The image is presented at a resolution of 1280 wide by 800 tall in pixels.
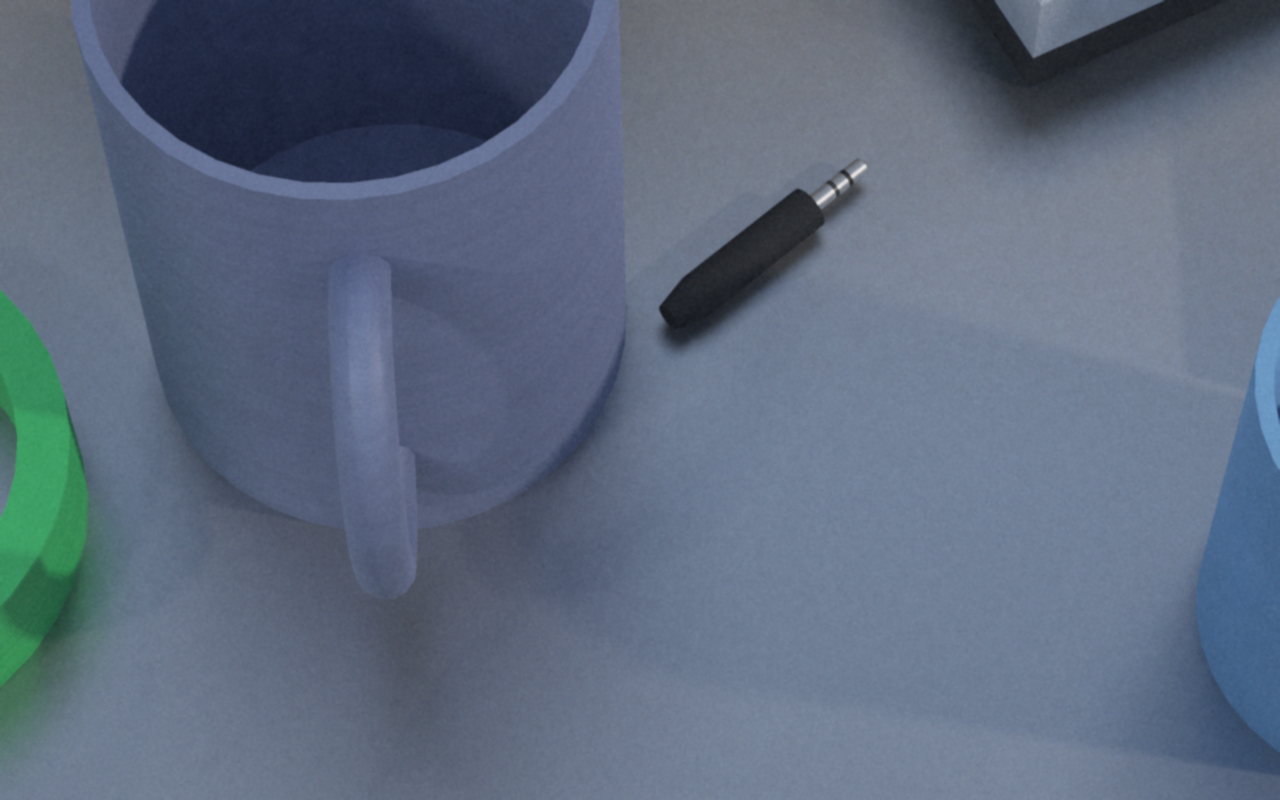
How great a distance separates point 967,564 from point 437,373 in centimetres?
10.7

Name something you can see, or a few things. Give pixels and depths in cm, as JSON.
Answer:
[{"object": "plug", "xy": [754, 250], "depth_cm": 70.9}]

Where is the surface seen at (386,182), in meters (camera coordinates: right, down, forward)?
(-0.039, -0.033, 0.594)

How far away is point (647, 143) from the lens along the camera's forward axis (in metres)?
0.73

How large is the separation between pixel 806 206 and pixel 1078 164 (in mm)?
54

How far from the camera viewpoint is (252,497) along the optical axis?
2.278 feet

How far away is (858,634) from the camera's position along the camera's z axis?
0.68m

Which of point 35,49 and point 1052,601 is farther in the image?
point 35,49

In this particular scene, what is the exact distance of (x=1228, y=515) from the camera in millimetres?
643

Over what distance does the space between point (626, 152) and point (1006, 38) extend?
0.08 meters

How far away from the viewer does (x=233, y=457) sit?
0.68m

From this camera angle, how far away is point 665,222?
2.367 ft

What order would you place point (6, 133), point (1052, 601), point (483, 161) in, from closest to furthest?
1. point (483, 161)
2. point (1052, 601)
3. point (6, 133)

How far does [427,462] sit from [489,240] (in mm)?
67

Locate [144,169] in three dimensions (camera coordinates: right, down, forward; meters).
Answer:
(-0.078, -0.036, 0.609)

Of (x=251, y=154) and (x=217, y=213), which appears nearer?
(x=217, y=213)

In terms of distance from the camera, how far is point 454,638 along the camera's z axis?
681 millimetres

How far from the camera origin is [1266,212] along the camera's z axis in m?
0.72
